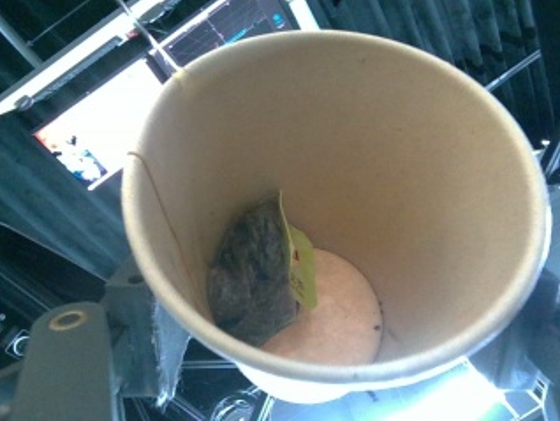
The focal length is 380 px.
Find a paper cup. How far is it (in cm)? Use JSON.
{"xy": [331, 210], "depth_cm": 13.5}
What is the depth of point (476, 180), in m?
0.08
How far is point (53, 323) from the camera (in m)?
0.06
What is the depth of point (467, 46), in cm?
213.6
